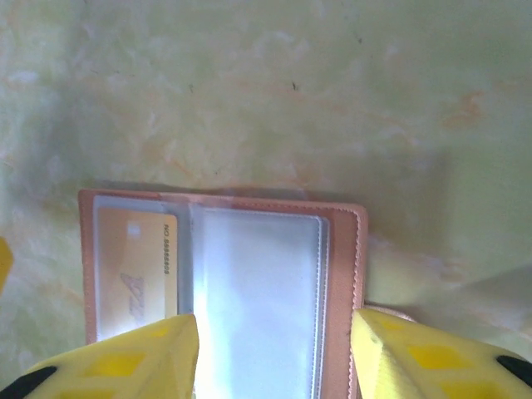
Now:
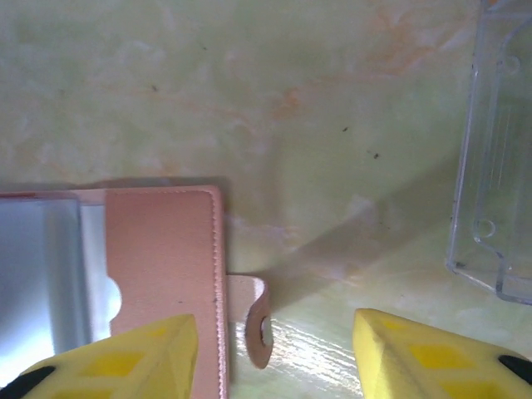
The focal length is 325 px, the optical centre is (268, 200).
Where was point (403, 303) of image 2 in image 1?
out of view
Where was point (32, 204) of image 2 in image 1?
[156, 204]
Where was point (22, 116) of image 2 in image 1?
[150, 112]
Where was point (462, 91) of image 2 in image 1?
out of view
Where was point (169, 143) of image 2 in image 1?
[307, 149]
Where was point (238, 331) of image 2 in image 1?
hidden
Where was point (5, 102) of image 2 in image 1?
[134, 97]
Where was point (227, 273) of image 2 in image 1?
[365, 303]
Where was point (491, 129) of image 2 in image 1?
out of view
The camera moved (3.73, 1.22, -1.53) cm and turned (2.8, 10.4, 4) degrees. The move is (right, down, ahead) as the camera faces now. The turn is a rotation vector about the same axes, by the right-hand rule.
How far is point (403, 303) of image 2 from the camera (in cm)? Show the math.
In image 1: out of view, so can't triangulate
Estimated depth ≈ 13.4 cm
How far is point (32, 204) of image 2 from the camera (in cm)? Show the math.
In image 1: (156, 204)
Lens distortion: small
Corrected for the turn = (156, 204) rotated by (-2.8, -10.4, -4) degrees = (86, 232)
Shift in x = 86 - 32 = 54 px
Pixels from centre = 86 - 268 = -182 px
Depth = (focal length × move right - pixels from centre × move ahead) / shift = (325 × 3.73 - (-182) × (-1.53)) / 54 = (1212.25 - 278.46) / 54 = 933.79 / 54 = 17.3 cm
